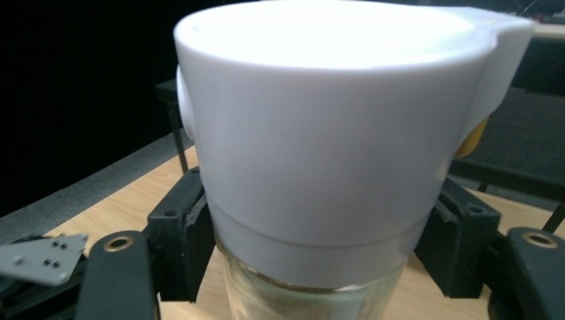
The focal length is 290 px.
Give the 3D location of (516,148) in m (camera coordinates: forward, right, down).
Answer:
(0.211, 0.172, -0.008)

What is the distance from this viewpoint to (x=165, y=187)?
498 mm

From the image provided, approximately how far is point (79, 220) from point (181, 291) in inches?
17.83

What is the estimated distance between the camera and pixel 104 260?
0.061m

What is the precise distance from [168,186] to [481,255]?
499 millimetres

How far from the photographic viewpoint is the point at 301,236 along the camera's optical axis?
60 millimetres

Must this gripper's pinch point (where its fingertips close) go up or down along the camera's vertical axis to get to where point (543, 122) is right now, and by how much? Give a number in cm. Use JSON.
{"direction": "up", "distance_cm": 3.9}

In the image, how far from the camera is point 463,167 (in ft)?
0.664

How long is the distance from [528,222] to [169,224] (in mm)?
502

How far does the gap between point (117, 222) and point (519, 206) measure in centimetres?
59.7

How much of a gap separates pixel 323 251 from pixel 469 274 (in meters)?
0.041

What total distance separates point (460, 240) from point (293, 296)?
43 millimetres

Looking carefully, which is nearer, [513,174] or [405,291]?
[513,174]

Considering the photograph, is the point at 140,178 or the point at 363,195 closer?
the point at 363,195

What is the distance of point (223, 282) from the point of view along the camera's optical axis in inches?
13.74

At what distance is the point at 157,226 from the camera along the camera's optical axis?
0.070 meters

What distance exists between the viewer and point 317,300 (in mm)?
71

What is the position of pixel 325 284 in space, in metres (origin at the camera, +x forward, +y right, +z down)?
(0.068, 0.010, 0.029)

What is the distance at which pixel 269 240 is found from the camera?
63 mm

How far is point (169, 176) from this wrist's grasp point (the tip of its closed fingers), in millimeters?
466

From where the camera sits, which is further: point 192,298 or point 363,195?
point 192,298

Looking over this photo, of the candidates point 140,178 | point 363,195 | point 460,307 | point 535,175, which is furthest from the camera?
point 140,178

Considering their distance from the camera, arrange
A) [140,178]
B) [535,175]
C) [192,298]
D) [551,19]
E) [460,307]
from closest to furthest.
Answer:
[192,298] → [535,175] → [460,307] → [140,178] → [551,19]

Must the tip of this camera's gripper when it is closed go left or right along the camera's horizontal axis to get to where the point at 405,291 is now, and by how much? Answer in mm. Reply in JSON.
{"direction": "right", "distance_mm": 131}

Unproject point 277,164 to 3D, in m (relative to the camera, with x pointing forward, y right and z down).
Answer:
(0.052, -0.001, 0.001)

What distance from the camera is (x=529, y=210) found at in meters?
0.420

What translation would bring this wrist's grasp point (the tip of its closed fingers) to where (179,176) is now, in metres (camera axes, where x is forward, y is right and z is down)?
(0.414, -0.196, 0.024)
